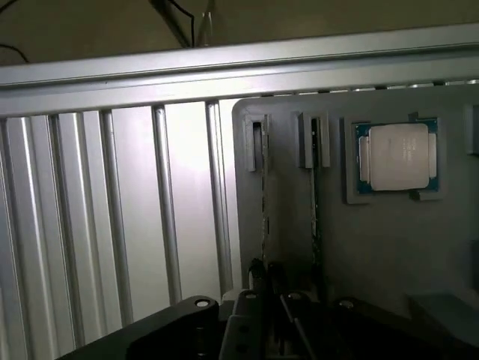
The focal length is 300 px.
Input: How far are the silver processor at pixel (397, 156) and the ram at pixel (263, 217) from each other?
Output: 92 mm
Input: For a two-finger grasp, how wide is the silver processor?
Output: 49 mm
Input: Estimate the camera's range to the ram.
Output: 191 mm
